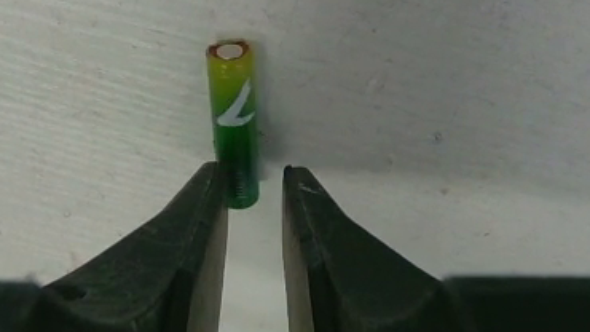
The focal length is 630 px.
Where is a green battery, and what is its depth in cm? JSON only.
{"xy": [230, 58], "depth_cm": 13.4}
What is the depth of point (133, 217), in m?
0.174
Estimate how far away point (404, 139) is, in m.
0.150
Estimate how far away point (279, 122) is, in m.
0.150
